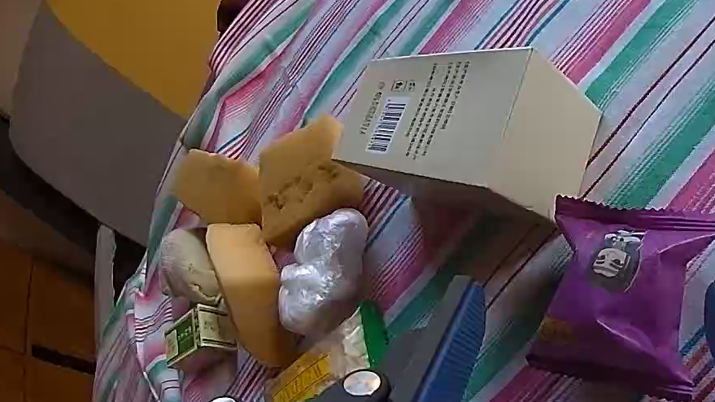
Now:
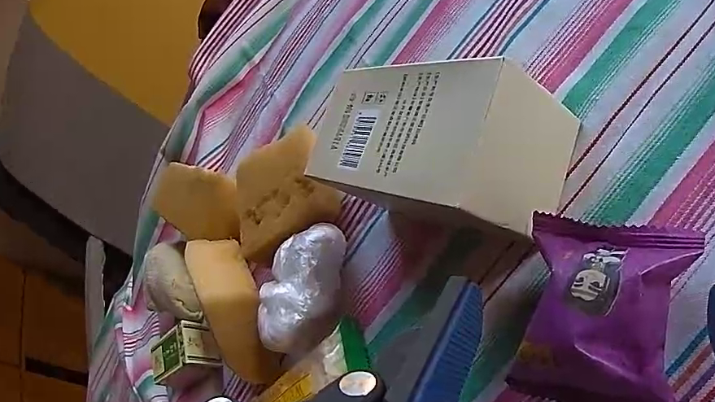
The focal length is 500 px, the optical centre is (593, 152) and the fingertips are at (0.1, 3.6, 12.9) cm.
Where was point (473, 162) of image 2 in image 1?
[500, 148]
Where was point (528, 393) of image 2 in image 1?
[548, 370]
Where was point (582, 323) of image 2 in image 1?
[604, 299]
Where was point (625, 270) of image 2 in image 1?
[644, 250]
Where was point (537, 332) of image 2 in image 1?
[559, 309]
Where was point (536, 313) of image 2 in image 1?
[558, 292]
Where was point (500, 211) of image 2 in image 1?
[525, 194]
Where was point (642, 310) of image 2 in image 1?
[659, 289]
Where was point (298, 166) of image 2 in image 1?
[321, 154]
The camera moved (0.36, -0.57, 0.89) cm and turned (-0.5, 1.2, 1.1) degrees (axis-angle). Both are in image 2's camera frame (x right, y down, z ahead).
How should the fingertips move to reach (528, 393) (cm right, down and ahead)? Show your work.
Same point in image 1: (548, 370)
Lens distortion: too large to triangulate
Depth by eye: about 14.1 cm
Right of the camera: about -2.0 cm
Down from the camera: about 7.4 cm
Offset = (right, down, depth) - fingertips = (-2.0, 7.4, 14.1) - (0.1, 3.6, 12.9) = (-2.1, 3.8, 1.2) cm
If I closed now, would that point be between the fingertips? no
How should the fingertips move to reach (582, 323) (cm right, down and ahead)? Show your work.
Same point in image 1: (604, 299)
Lens distortion: too large to triangulate
Depth by eye: about 13.1 cm
Right of the camera: about -0.3 cm
Down from the camera: about 4.7 cm
Offset = (right, down, depth) - fingertips = (-0.3, 4.7, 13.1) - (0.1, 3.6, 12.9) = (-0.4, 1.1, 0.2) cm
If I closed now, would that point be between the fingertips? maybe
